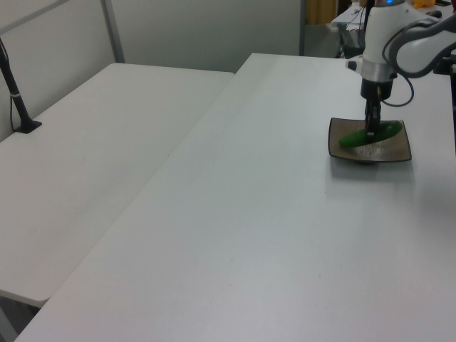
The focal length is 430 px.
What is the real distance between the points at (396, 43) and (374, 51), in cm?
10.1
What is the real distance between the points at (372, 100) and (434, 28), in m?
0.253
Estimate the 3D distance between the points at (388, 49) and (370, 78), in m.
0.082
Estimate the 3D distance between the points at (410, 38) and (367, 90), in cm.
20.8
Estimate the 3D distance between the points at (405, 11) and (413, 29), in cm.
6.4
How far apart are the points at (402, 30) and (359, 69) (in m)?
0.137
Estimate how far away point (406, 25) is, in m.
0.985
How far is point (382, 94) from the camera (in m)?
1.087
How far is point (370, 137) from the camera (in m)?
1.170
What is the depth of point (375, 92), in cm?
108.7
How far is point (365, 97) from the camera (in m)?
1.110
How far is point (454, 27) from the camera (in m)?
0.857
